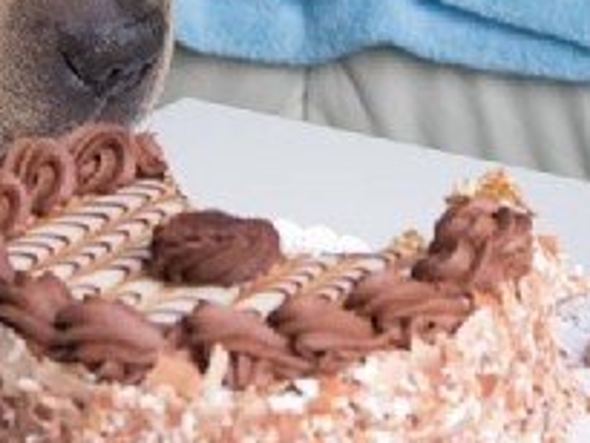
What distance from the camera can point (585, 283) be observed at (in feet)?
2.87

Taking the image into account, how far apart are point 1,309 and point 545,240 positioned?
0.20m

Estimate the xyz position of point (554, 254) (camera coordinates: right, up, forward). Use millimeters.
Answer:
(87, -11, 766)

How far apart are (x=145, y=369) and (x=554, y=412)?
0.15m

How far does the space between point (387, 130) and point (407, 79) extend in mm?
56

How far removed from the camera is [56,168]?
767mm

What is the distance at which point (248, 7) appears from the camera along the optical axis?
69.3 inches

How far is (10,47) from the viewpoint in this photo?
3.65 feet

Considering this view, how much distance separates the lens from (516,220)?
716mm

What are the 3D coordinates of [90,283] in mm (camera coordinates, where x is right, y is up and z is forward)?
(-63, -19, 696)

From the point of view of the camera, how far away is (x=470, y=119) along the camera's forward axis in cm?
170

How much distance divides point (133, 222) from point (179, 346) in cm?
11

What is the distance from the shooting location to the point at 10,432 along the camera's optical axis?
2.18 feet

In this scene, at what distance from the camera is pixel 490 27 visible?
5.38 feet

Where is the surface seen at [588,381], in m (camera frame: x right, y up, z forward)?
(0.10, -0.06, 0.80)

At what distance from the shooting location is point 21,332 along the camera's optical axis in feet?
2.14
